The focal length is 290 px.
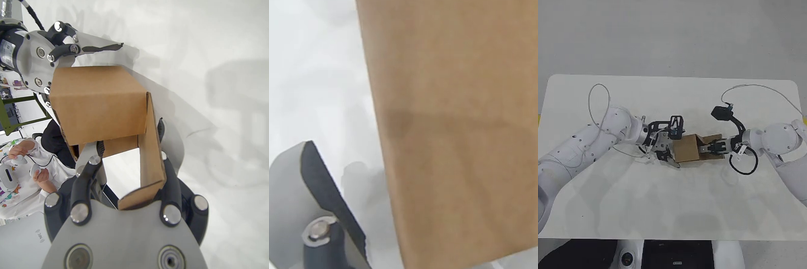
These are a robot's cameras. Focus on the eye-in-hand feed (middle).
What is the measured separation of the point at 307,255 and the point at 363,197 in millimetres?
66

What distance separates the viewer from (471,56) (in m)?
0.068

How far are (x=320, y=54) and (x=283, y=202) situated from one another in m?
0.104

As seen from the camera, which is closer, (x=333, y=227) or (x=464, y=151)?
(x=464, y=151)

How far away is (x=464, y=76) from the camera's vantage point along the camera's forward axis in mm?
68

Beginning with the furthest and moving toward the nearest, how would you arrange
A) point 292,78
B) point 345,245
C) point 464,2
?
point 292,78, point 345,245, point 464,2

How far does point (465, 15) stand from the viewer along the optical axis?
0.220 feet

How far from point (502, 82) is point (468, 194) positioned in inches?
1.13

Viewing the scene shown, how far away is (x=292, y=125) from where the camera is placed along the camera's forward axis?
0.549 ft

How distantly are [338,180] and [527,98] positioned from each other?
11.1 cm

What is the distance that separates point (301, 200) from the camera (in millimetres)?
98

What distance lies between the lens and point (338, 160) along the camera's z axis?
0.158m

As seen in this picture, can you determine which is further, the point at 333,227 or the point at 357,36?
the point at 357,36

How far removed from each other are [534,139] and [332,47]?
0.467 feet

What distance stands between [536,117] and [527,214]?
2.5cm

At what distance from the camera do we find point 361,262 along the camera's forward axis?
3.43 inches

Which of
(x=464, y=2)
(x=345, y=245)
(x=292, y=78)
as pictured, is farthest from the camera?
(x=292, y=78)

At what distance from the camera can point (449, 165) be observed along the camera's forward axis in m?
0.068

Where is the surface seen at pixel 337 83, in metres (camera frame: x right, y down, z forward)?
(-0.034, -0.027, 0.173)

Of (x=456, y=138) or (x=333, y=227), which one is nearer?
(x=456, y=138)

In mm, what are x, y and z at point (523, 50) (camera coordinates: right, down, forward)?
(29, -21, 67)

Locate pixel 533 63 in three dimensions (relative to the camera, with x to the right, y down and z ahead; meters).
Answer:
(0.031, -0.018, 0.067)

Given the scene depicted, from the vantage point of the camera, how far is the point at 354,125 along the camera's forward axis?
0.164m
